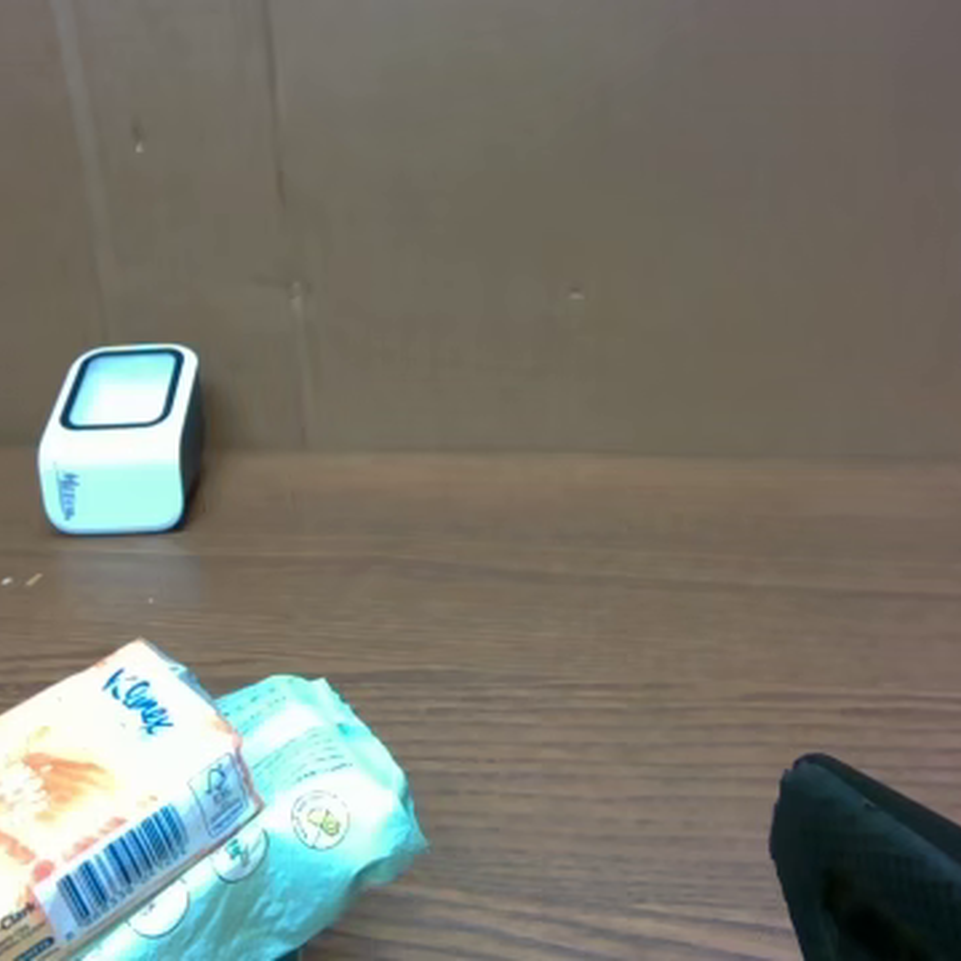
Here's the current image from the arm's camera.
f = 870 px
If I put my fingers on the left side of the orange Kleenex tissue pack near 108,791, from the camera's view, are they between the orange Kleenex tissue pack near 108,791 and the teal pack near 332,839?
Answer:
no
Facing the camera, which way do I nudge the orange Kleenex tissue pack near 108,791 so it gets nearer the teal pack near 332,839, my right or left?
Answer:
left
